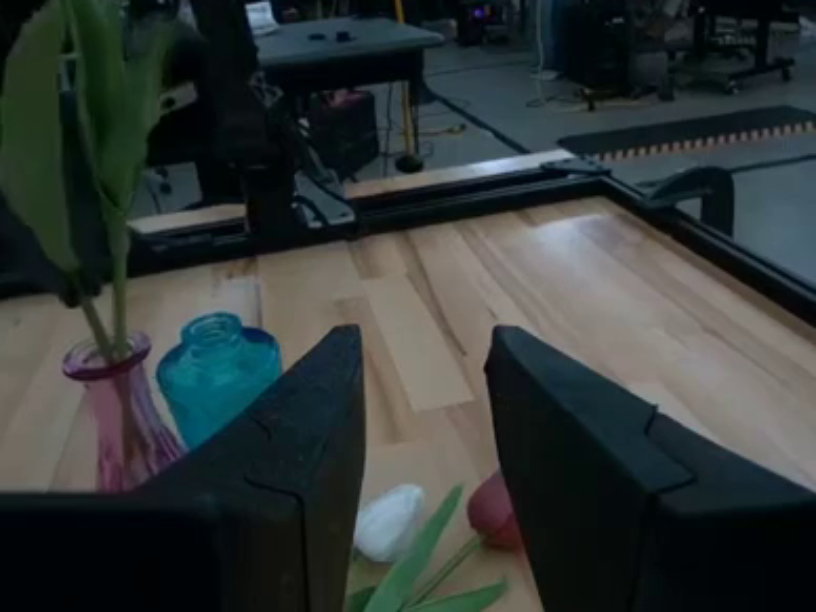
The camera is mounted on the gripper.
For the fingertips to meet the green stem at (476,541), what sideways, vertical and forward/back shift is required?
Right: 1.7 inches, then down: 8.1 inches, then forward: 6.6 inches.
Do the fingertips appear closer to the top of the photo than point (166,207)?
No.
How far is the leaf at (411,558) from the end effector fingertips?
Approx. 10.3 inches.
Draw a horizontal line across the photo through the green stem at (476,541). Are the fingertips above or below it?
Above.
